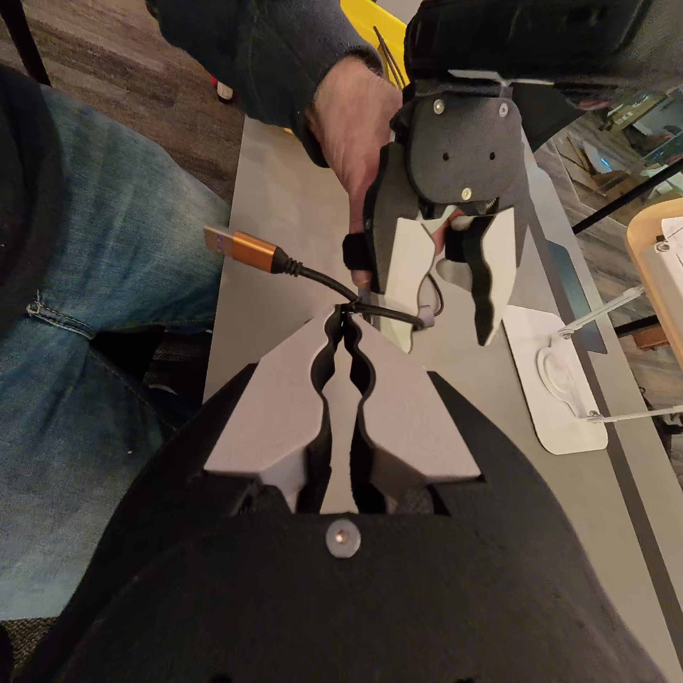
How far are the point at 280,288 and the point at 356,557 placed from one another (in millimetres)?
282

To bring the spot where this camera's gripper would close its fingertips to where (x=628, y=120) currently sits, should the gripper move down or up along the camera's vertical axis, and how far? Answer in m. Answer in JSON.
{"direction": "up", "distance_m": 3.272}

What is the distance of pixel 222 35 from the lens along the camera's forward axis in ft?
0.626

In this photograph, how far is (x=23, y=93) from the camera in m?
0.255

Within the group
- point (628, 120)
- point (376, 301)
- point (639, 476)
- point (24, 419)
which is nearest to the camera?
point (376, 301)

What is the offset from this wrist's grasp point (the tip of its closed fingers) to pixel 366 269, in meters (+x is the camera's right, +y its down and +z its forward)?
(0.014, -0.027, 0.014)

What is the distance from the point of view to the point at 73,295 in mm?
259

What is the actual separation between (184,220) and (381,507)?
1.233ft

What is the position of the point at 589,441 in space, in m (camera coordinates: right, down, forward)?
(0.366, 0.148, 0.423)

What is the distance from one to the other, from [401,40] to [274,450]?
64.8 centimetres

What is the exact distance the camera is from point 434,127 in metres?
0.135

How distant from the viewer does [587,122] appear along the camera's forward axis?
13.042ft

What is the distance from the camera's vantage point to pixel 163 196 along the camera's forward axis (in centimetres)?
32.4

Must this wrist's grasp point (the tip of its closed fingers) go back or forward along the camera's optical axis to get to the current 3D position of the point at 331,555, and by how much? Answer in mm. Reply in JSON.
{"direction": "back", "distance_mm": 105}

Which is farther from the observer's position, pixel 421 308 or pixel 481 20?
pixel 421 308

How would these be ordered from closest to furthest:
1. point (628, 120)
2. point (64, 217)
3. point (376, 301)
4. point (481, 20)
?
1. point (481, 20)
2. point (376, 301)
3. point (64, 217)
4. point (628, 120)

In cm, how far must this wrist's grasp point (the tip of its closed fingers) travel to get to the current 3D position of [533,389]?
39.1

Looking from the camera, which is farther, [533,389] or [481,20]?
[533,389]

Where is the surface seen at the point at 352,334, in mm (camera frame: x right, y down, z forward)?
(5, -3, 121)

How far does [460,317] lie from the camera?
0.410m

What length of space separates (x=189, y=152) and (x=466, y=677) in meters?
1.522

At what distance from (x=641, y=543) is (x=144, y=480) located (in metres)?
0.620

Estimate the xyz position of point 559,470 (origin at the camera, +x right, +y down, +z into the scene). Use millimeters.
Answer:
(289, 172, 381)

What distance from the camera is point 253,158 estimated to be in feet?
1.164

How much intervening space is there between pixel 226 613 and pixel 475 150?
192 millimetres

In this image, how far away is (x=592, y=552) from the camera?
35.3 cm

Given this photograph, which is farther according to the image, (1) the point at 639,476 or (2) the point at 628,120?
(2) the point at 628,120
